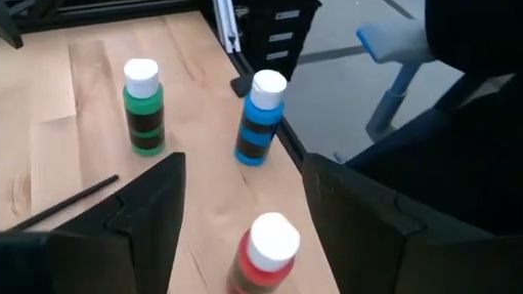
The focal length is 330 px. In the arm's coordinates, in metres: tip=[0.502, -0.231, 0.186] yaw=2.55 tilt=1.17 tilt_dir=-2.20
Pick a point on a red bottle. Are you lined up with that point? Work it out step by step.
Red bottle: pixel (265, 252)
Going straight down, the gripper lands: below the image
Error right in the image ~ 0.023 m
Error up in the image ~ 0.009 m
Image right, in the arm's axes = (cos(yaw), sin(yaw)) = (cos(2.55), sin(2.55)) = (-0.830, 0.558)
Image up, in the arm's axes = (-sin(yaw), cos(yaw)) = (-0.558, -0.830)
Move = error right * image right + error up * image up = 0.023 * (-0.830, 0.558) + 0.009 * (-0.558, -0.830) = (-0.024, 0.005) m
New position = tip + move = (0.502, -0.231) + (-0.024, 0.005) = (0.478, -0.226) m
Distance to move = sqrt((-0.024)**2 + 0.005**2) = 0.025 m
Lined up (within 0.02 m)? 0.025 >= 0.02, so no
